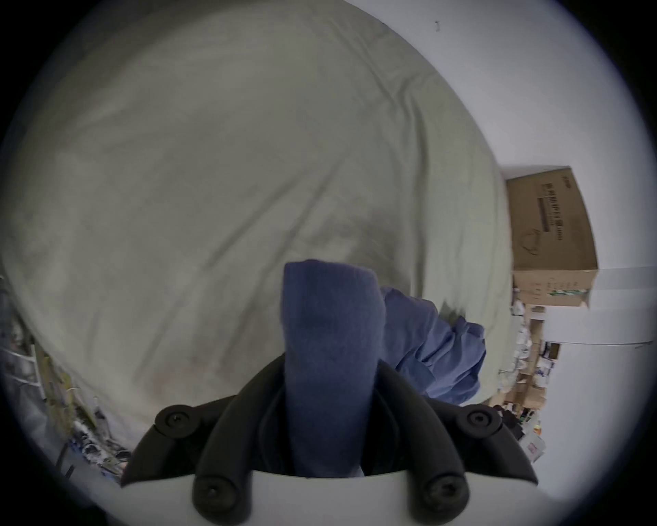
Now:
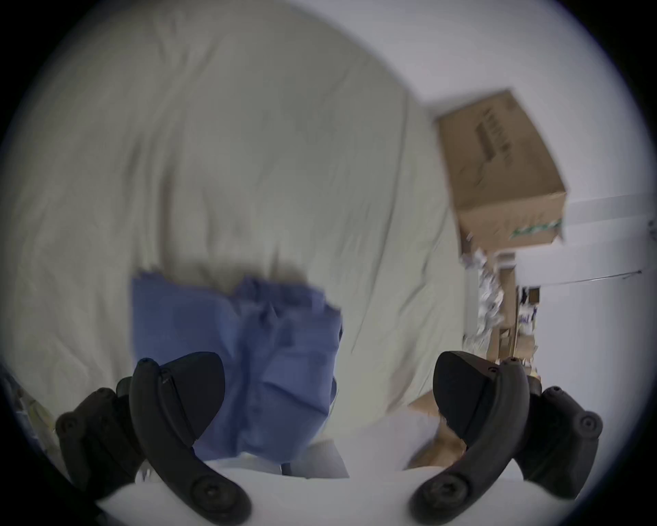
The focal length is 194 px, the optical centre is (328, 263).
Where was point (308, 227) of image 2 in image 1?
[468, 284]
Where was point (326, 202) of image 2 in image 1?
[474, 268]
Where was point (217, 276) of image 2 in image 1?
[441, 311]
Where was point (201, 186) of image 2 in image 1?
[441, 251]
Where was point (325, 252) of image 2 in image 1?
[470, 300]
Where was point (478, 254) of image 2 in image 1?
[519, 304]
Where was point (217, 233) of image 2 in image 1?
[444, 283]
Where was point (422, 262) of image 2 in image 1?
[495, 309]
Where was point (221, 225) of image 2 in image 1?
[446, 279]
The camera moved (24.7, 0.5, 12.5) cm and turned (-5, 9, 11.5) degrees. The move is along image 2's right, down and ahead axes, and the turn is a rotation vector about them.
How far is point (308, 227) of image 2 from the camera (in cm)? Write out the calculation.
In image 1: (468, 284)
Lens distortion: too large to triangulate
Estimated depth ~ 23.5 cm
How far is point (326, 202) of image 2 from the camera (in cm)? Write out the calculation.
In image 1: (474, 268)
Lens distortion: too large to triangulate
Estimated depth ~ 25.4 cm
